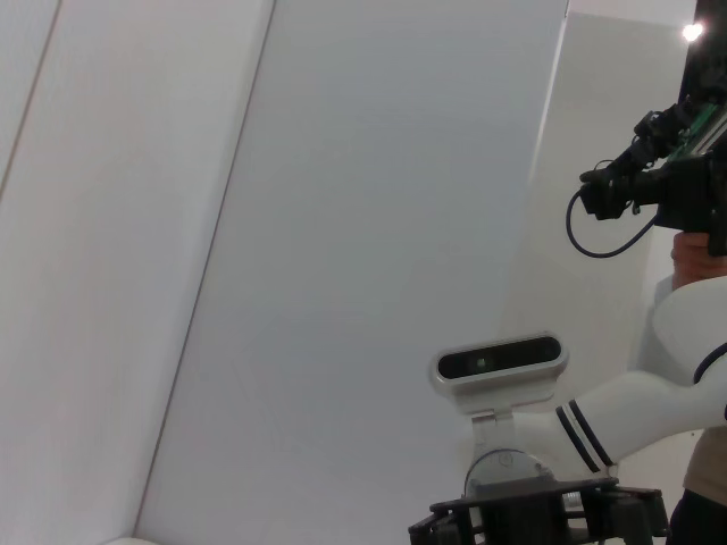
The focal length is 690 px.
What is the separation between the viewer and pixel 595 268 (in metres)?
1.774

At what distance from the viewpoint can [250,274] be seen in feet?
2.813

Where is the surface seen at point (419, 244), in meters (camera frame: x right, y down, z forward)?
(0.077, -0.037, 0.833)

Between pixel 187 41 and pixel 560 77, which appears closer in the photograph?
pixel 187 41

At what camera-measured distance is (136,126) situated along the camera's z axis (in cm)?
68.0

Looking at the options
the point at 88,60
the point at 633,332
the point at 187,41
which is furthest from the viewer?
the point at 633,332

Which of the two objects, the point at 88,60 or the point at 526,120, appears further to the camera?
the point at 526,120

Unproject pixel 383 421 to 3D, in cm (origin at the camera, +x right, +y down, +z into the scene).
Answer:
(3.3, 17.3, 81.9)

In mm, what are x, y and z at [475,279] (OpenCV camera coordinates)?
(141, 5, 817)

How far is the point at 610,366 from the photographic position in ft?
5.685

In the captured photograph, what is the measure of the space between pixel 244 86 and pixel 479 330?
0.425 metres

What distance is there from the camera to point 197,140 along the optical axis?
2.605ft

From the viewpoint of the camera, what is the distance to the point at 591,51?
1.871m

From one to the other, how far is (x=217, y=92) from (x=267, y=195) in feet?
0.449

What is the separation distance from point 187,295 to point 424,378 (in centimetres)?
30.1

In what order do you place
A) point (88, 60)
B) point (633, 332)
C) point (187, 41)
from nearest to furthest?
1. point (88, 60)
2. point (187, 41)
3. point (633, 332)

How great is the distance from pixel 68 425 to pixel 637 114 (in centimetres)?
162.6

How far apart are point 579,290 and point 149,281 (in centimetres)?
129.0

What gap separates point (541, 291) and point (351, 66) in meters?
1.059

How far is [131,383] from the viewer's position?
77.6 centimetres

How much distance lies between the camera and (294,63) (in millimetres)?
903

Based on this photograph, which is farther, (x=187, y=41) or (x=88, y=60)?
(x=187, y=41)

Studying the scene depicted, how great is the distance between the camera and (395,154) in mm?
859
